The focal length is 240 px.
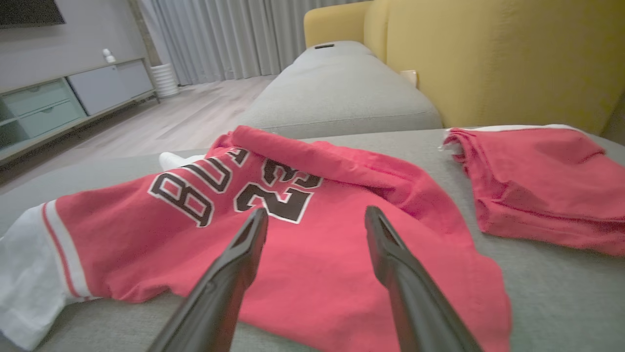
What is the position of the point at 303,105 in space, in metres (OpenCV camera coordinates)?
(-0.025, -0.240, 0.647)

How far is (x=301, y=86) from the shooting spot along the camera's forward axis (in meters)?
0.788

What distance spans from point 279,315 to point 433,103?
0.738 m

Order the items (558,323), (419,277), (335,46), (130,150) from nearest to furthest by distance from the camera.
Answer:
(419,277)
(558,323)
(130,150)
(335,46)

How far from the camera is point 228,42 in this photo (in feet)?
10.968

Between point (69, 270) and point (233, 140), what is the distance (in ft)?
0.551

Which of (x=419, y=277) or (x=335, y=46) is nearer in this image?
(x=419, y=277)

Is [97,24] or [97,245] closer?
[97,245]

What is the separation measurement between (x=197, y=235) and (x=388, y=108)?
540mm

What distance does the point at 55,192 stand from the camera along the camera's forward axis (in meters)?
0.352

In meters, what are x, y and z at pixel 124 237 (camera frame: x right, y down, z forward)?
(-0.148, 0.034, 0.186)

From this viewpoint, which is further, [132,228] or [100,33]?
[100,33]

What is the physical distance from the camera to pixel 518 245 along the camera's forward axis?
0.177 m

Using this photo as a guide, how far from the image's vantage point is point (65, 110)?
1.749 meters

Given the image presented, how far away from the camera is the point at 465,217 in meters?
0.205

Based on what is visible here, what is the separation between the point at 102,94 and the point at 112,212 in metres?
2.670

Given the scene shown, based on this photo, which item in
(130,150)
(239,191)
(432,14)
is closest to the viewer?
(239,191)

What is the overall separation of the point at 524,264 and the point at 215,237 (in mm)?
237

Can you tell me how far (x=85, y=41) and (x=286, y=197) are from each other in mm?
3357

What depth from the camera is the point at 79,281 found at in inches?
6.78

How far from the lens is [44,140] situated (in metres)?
1.619

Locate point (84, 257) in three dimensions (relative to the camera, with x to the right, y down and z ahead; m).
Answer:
(-0.174, 0.047, 0.177)

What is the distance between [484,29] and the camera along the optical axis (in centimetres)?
45.0
